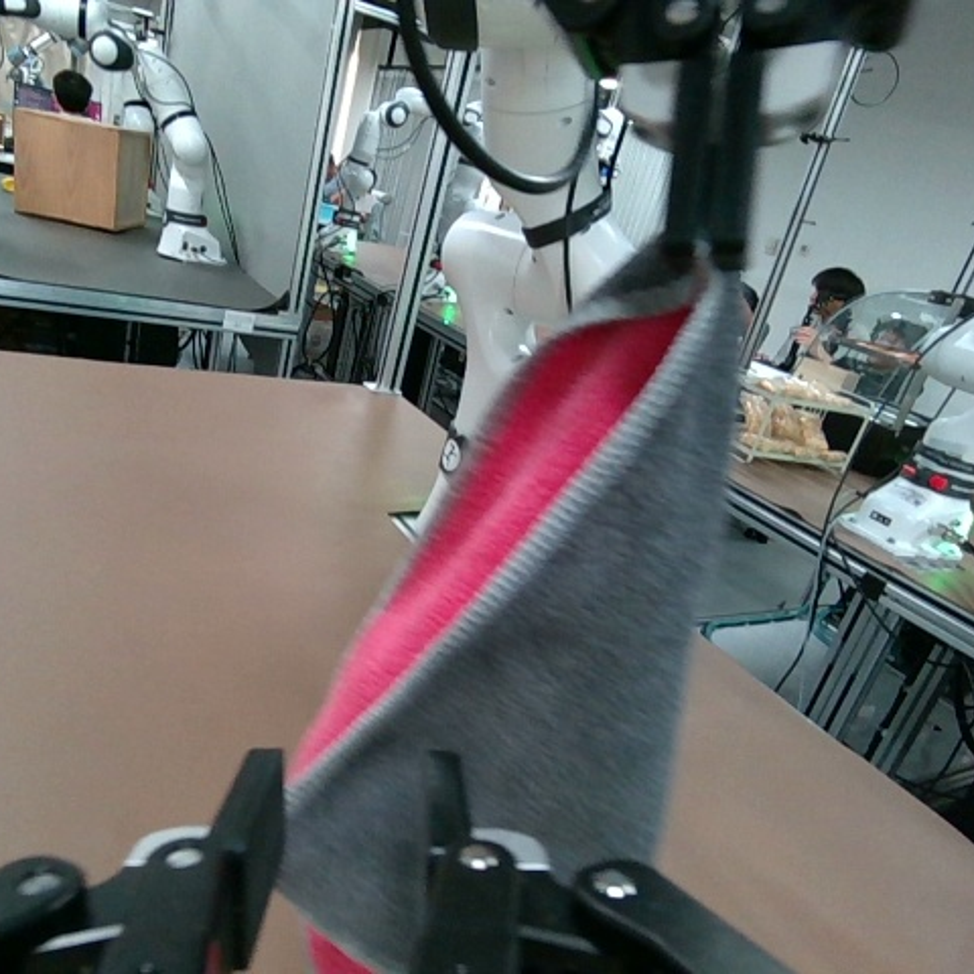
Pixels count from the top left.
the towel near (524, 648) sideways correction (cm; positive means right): 3.6
